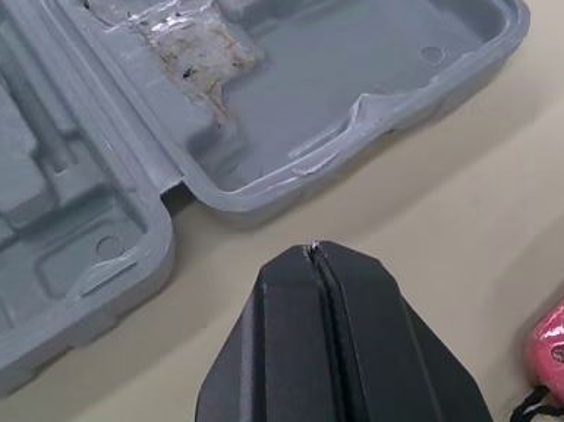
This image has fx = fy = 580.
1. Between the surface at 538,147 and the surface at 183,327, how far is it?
about 143 mm
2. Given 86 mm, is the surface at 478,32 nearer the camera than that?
nope
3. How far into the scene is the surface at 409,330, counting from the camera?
about 68 mm
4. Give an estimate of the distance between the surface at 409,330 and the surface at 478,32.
about 177 mm
